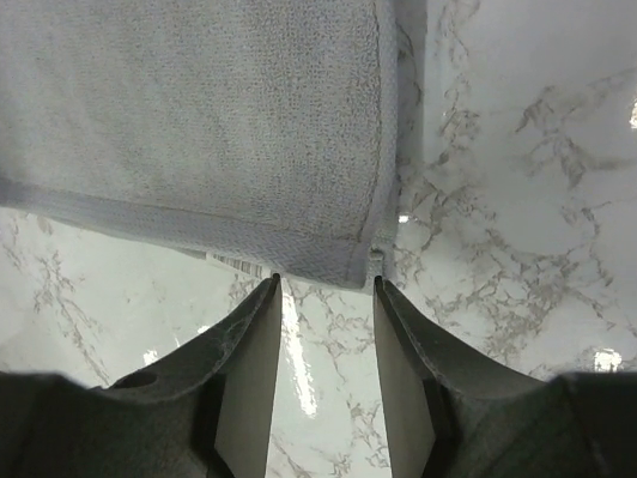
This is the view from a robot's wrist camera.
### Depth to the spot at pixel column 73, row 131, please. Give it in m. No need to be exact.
The camera is 0.21 metres from the spot at pixel column 73, row 131.

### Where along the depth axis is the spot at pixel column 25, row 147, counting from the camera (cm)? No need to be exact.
Close to 23 centimetres.

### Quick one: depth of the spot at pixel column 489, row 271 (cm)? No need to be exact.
15 centimetres.

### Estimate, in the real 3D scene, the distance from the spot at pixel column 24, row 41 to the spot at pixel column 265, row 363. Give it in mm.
About 181 millimetres apart.

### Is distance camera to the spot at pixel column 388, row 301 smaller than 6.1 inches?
Yes

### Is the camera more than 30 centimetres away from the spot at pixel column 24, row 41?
No

